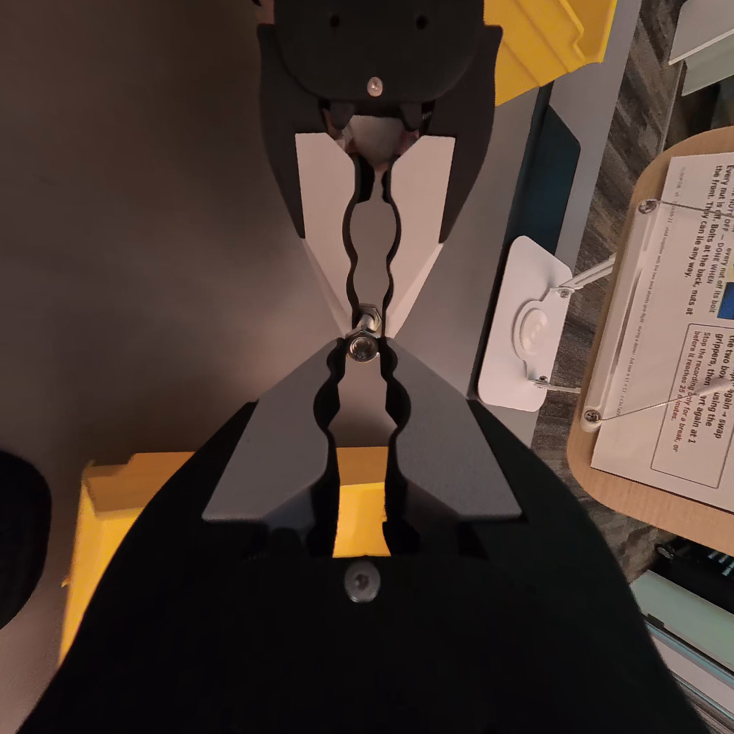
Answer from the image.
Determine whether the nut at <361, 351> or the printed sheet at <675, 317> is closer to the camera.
nut

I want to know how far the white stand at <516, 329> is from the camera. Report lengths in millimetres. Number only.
417

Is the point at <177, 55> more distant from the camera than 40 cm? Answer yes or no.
No.

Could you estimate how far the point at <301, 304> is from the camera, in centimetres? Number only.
26

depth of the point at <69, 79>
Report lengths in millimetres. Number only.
176

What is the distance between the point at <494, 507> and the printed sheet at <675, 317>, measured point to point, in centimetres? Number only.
31

